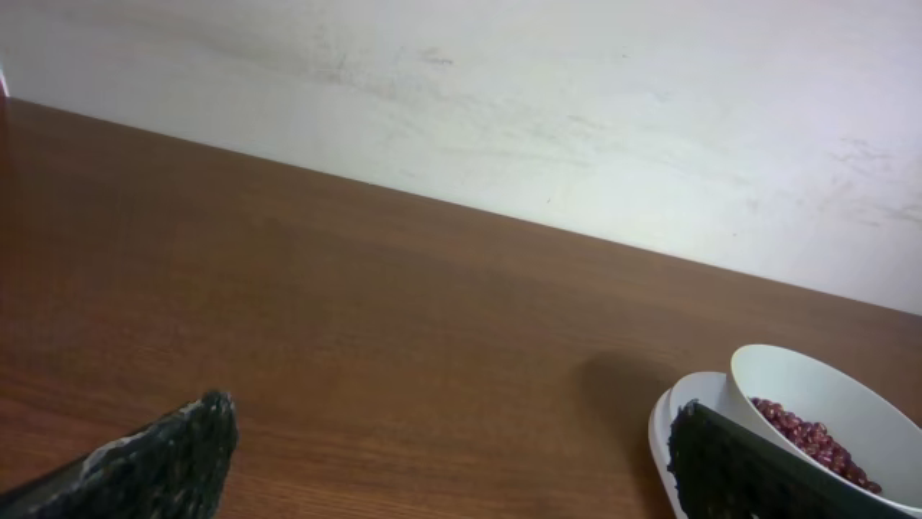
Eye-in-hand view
(1) Is the bowl located at (775, 374) located on the left relative to the gripper in this image?
Solution: no
(2) Determine the axial distance between the fingertips and the bowl located at (775, 374). (Unit: m)
Solution: 0.190
